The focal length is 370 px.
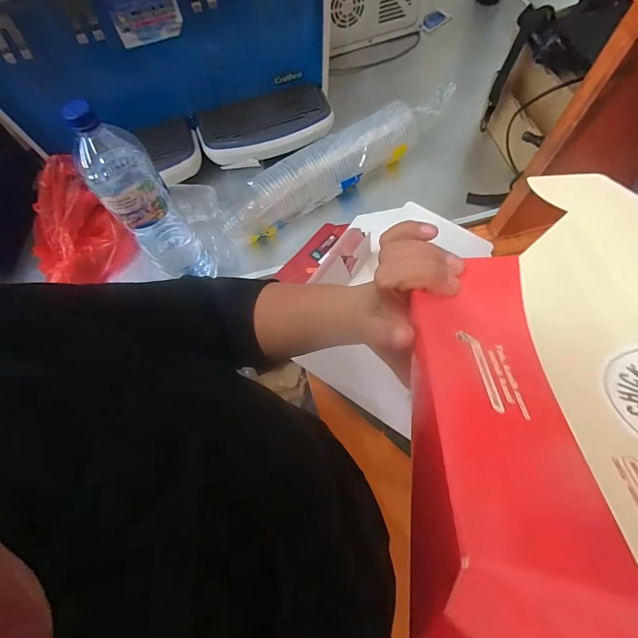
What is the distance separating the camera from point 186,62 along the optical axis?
24.52 inches

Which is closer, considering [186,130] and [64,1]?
[64,1]

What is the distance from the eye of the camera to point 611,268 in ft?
0.673

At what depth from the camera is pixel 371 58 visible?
2.934 feet

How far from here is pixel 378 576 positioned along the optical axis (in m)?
0.377

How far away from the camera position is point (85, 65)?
1.809ft

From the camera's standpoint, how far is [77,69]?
0.549m

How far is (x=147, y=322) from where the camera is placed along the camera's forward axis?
36.2cm

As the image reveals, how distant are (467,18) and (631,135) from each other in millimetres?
691

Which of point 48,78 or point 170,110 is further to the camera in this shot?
point 170,110

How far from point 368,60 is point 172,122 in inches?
20.17

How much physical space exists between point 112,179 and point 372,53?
2.382 ft

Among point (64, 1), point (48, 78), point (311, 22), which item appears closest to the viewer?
point (64, 1)

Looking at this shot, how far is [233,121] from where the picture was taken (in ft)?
2.417

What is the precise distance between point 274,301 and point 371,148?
46.7 centimetres

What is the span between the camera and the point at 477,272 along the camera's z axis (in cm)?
21.5

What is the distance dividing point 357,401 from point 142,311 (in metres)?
0.329

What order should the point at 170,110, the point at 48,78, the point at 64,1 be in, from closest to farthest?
the point at 64,1 → the point at 48,78 → the point at 170,110

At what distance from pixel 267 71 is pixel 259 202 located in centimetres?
25.2

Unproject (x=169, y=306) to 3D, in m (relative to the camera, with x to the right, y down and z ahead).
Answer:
(-0.151, -0.012, 0.368)

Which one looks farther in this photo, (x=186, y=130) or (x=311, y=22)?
(x=186, y=130)

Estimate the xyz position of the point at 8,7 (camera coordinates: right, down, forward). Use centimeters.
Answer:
(-37.1, -37.2, 43.6)

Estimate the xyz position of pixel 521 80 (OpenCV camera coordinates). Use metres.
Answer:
(0.328, -0.387, 0.593)
